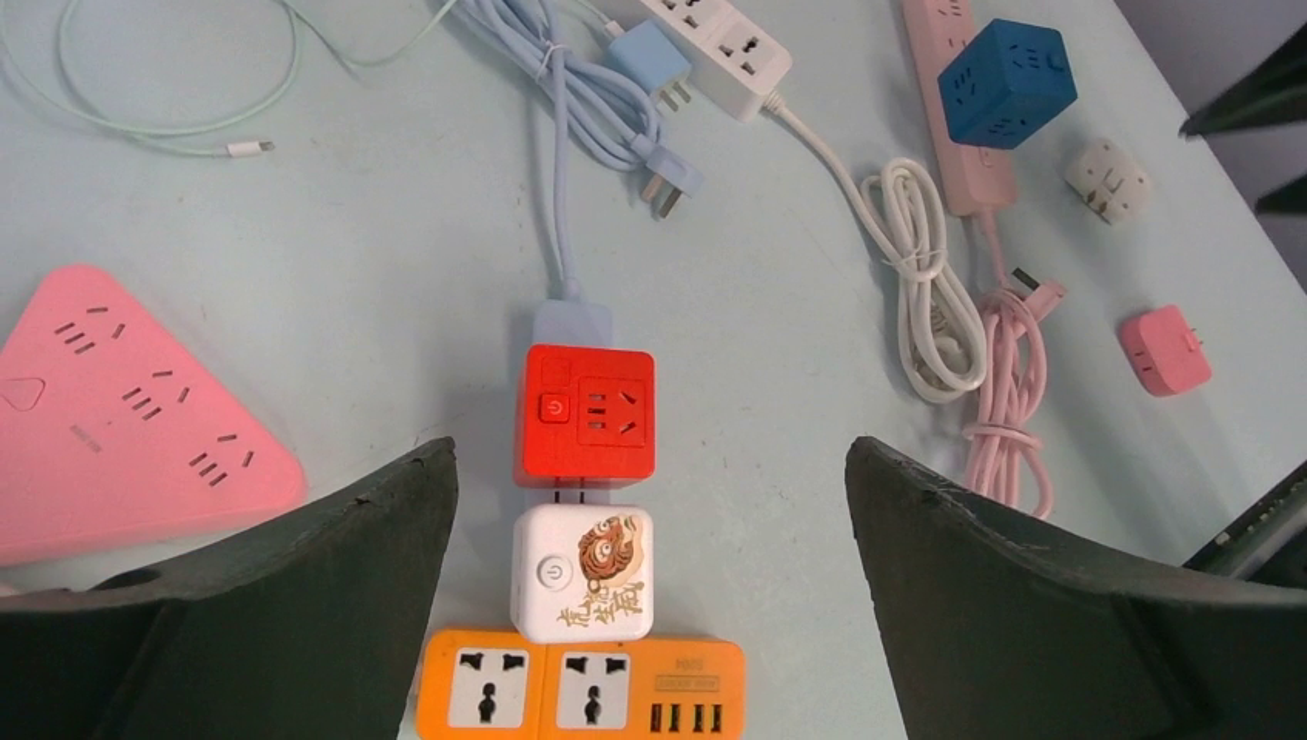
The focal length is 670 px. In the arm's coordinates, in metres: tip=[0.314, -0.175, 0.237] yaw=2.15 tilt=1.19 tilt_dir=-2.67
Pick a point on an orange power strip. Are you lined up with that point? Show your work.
Orange power strip: pixel (580, 689)
Going straight down, the gripper lands at: (567, 514)
Gap right in the image ≈ 0.016 m
Gap up in the image ≈ -0.078 m
Image right, in the arm's axes = (cos(yaw), sin(yaw)) = (cos(2.15), sin(2.15)) = (-0.547, 0.837)
Image up, in the arm's axes = (-sin(yaw), cos(yaw)) = (-0.837, -0.547)
Move = gap right × image right + gap up × image up = 0.016 × (-0.547, 0.837) + (-0.078) × (-0.837, -0.547) = (0.057, 0.056) m
Goal = tip + move = (0.314, -0.175) + (0.057, 0.056) = (0.371, -0.119) m
Distance to move = √(0.057² + 0.056²) = 0.080 m
Lined up (within 0.02 m)? 0.080 ≥ 0.02, so no
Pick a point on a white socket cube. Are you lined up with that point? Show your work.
White socket cube: pixel (583, 574)
Going straight down, the gripper lands at: (567, 514)
Gap right in the image ≈ 0.007 m
Gap up in the image ≈ -0.025 m
Image right, in the arm's axes = (cos(yaw), sin(yaw)) = (cos(2.15), sin(2.15)) = (-0.547, 0.837)
Image up, in the arm's axes = (-sin(yaw), cos(yaw)) = (-0.837, -0.547)
Move = gap right × image right + gap up × image up = 0.007 × (-0.547, 0.837) + (-0.025) × (-0.837, -0.547) = (0.017, 0.020) m
Goal = tip + move = (0.314, -0.175) + (0.017, 0.020) = (0.331, -0.155) m
Distance to move = √(0.017² + 0.020²) = 0.026 m
Lined up (within 0.02 m)? 0.026 ≥ 0.02, so no
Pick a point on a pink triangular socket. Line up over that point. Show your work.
Pink triangular socket: pixel (124, 417)
Going straight down, the gripper lands at: (567, 514)
Gap right in the image ≈ -0.193 m
Gap up in the image ≈ 0.041 m
Image right, in the arm's axes = (cos(yaw), sin(yaw)) = (cos(2.15), sin(2.15)) = (-0.547, 0.837)
Image up, in the arm's axes = (-sin(yaw), cos(yaw)) = (-0.837, -0.547)
Move = gap right × image right + gap up × image up = -0.193 × (-0.547, 0.837) + 0.041 × (-0.837, -0.547) = (0.071, -0.184) m
Goal = tip + move = (0.314, -0.175) + (0.071, -0.184) = (0.385, -0.359) m
Distance to move = √(0.071² + (-0.184)²) = 0.197 m
Lined up before the move (within 0.02 m)? 0.197 ≥ 0.02, so no
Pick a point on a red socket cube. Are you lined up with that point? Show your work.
Red socket cube: pixel (583, 417)
Going straight down, the gripper lands at: (567, 514)
Gap right in the image ≈ 0.005 m
Gap up in the image ≈ 0.042 m
Image right, in the arm's axes = (cos(yaw), sin(yaw)) = (cos(2.15), sin(2.15)) = (-0.547, 0.837)
Image up, in the arm's axes = (-sin(yaw), cos(yaw)) = (-0.837, -0.547)
Move = gap right × image right + gap up × image up = 0.005 × (-0.547, 0.837) + 0.042 × (-0.837, -0.547) = (-0.038, -0.019) m
Goal = tip + move = (0.314, -0.175) + (-0.038, -0.019) = (0.276, -0.194) m
Distance to move = √((-0.038)² + (-0.019)²) = 0.042 m
Lined up (within 0.02 m)? 0.042 ≥ 0.02, so no
